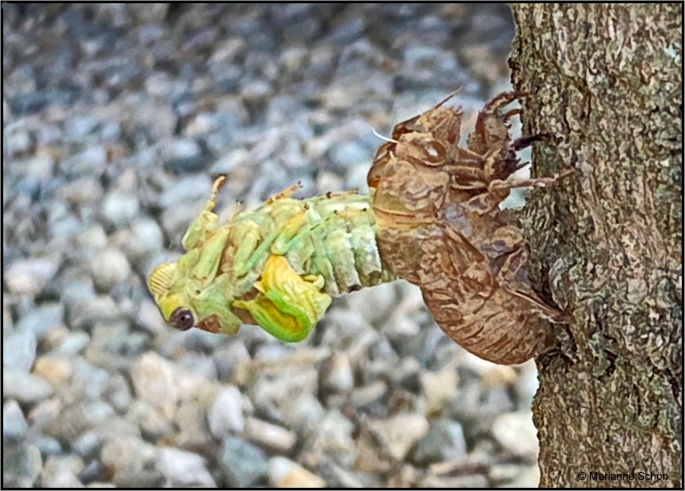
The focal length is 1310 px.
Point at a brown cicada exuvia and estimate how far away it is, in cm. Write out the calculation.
Position in the image: (462, 228)
Opposite edges: (425, 113), (505, 362)
Size in the image = √((505 - 425)² + (362 - 113)²) = 262 px
True size ≈ 3.0 cm
Distance from the camera = focal length × true size / size in the image = 1310 × 3.0 / 262 = 15.0 cm
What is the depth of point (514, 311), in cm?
15.2
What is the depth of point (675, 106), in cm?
13.9
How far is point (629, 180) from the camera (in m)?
0.144
